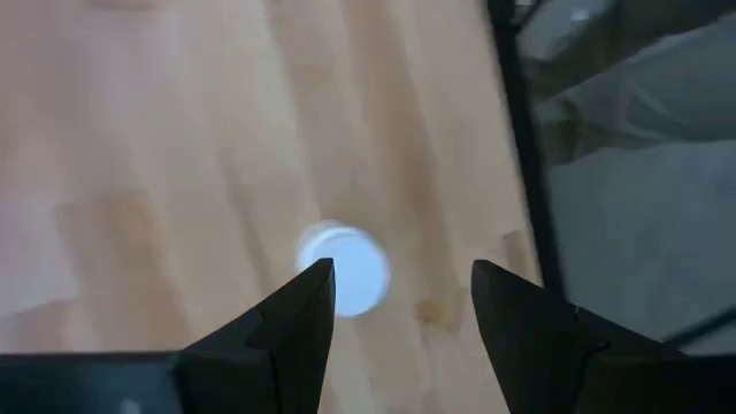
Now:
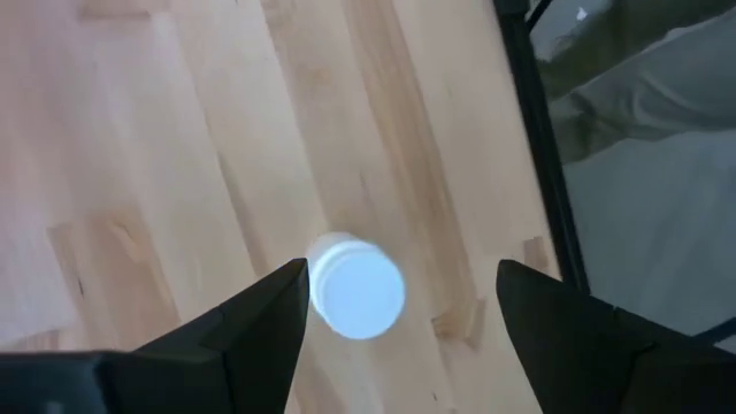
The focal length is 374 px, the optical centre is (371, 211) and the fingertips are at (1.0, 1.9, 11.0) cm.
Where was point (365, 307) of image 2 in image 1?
[350, 289]
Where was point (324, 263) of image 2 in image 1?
[314, 248]
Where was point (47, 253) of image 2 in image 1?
[52, 233]
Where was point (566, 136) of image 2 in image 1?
[551, 140]
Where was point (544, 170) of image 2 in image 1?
[528, 171]
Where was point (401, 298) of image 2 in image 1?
[386, 283]
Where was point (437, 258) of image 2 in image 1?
[421, 247]
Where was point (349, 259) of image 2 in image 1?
[337, 245]
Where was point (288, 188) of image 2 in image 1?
[283, 180]
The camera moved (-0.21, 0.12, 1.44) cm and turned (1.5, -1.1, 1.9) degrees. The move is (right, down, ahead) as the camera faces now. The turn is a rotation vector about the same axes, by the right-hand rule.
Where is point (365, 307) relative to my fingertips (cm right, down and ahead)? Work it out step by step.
Match in image 1: (350, 289)
Lens distortion: small
With the camera's turn undone = (350, 289) rotated by (-1.5, 1.1, -1.9) degrees = (360, 300)
Disparity in y = 300 - 307 = -7 px, too small to triangulate
Depth by eye: about 16.0 cm
Right of the camera = (x - centre x) * depth / focal length = (365 - 371) * 16.0 / 374 = -0.3 cm
Down from the camera = (y - centre y) * depth / focal length = (307 - 211) * 16.0 / 374 = 4.1 cm
Offset = (right, down, depth) - fingertips = (-0.3, 4.1, 16.0) - (1.0, 1.9, 11.0) = (-1.3, 2.2, 5.0) cm
Between the fingers? no
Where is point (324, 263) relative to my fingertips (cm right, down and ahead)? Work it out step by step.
Match in image 1: (314, 248)
Lens distortion: small
With the camera's turn undone = (314, 248) rotated by (-1.5, 1.1, -1.9) degrees = (323, 260)
Disparity in y = 260 - 263 = -3 px, too small to triangulate
Depth by eye: about 16.5 cm
Right of the camera = (x - centre x) * depth / focal length = (324 - 371) * 16.5 / 374 = -2.1 cm
Down from the camera = (y - centre y) * depth / focal length = (263 - 211) * 16.5 / 374 = 2.3 cm
Offset = (right, down, depth) - fingertips = (-2.1, 2.3, 16.5) - (1.0, 1.9, 11.0) = (-3.1, 0.4, 5.5) cm
Between the fingers? no
